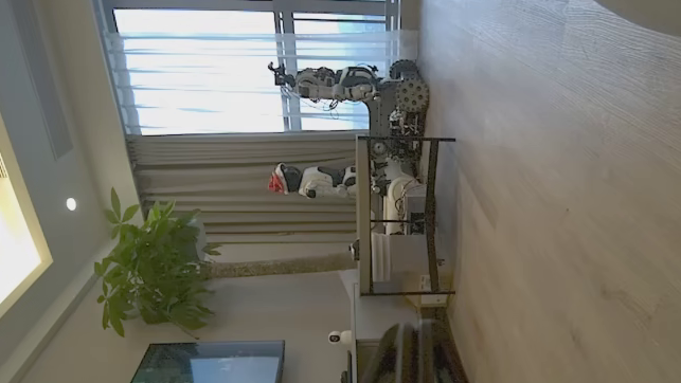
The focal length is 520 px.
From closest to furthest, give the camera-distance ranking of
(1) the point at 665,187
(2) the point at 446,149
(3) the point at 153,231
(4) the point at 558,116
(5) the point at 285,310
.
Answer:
(1) the point at 665,187 < (4) the point at 558,116 < (2) the point at 446,149 < (5) the point at 285,310 < (3) the point at 153,231

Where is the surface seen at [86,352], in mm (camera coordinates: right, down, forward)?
(-1561, 1006, 3355)

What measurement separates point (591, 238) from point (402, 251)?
1.573 m

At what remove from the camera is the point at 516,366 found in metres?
1.550

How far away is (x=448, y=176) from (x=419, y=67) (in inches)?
47.06

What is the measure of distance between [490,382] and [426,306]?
703mm

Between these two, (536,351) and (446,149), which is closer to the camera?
(536,351)

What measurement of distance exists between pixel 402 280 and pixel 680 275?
5.921 ft

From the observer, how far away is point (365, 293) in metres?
2.442

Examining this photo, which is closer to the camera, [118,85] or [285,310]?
[285,310]

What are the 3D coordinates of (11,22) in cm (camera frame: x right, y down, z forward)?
(-201.2, -102.6, 360.7)

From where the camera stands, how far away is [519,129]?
151.4cm

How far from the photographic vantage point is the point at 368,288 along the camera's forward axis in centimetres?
243.1

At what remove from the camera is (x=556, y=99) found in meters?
1.222

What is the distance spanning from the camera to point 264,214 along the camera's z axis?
4.120 metres

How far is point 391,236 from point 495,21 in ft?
4.048

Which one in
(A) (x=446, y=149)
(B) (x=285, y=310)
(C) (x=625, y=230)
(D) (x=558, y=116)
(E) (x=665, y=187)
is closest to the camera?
(E) (x=665, y=187)

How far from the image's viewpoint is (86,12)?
382.2cm

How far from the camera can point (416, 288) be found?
245.2 cm

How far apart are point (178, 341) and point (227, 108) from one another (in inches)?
67.63

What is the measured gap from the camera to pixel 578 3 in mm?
1086

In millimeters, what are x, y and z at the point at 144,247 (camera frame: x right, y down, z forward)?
(-1342, 397, 3807)

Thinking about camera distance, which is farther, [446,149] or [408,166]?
[408,166]
